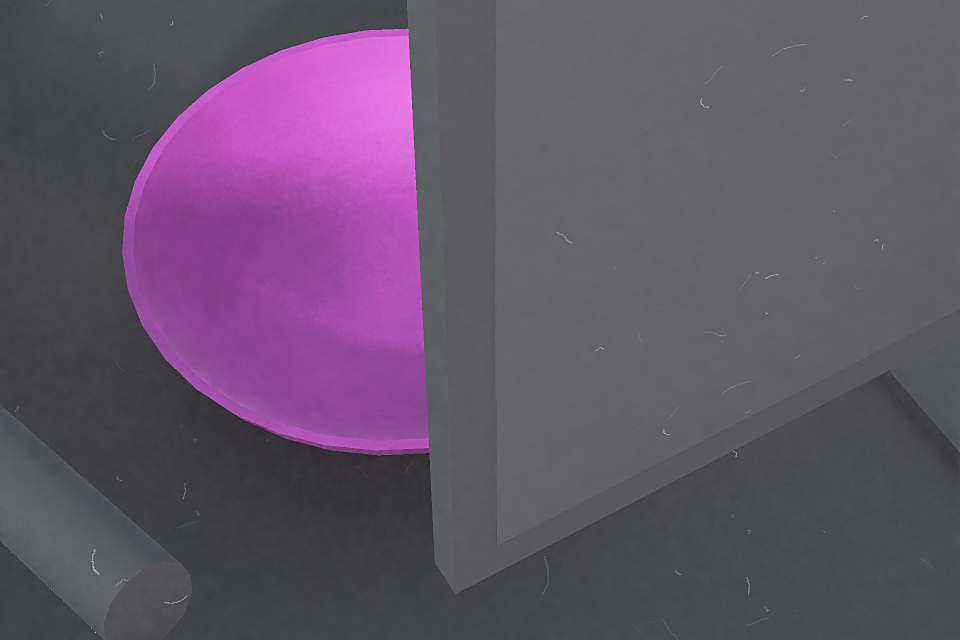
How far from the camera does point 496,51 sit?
0.941 feet

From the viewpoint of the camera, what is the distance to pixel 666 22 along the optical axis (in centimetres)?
30.3

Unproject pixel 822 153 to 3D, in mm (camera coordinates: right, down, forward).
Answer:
(58, -28, 352)

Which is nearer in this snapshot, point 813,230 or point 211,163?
point 813,230

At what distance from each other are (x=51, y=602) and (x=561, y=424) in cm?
23.2

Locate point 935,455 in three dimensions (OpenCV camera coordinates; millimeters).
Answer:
(127, 38, 582)

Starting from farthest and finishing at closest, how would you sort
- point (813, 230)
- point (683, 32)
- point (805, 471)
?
point (805, 471) → point (813, 230) → point (683, 32)

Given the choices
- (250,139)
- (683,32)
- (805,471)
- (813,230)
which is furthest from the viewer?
(250,139)

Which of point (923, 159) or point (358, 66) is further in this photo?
point (358, 66)

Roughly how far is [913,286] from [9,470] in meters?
0.192

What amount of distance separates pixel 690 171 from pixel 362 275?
29.1 cm

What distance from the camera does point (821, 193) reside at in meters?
0.362

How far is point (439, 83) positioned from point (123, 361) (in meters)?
0.336

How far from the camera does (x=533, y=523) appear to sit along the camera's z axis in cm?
39.4

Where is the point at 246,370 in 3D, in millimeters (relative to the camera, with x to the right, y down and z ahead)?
(-66, 14, 587)

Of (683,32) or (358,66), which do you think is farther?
(358,66)

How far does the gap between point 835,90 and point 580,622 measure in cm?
24.4

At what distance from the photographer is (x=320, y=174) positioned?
632mm

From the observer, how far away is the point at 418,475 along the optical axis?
0.580 meters

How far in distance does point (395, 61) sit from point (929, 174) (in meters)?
0.279

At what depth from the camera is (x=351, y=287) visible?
2.016ft

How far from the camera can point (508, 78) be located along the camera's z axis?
0.292 metres

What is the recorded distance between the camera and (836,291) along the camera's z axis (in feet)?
1.283
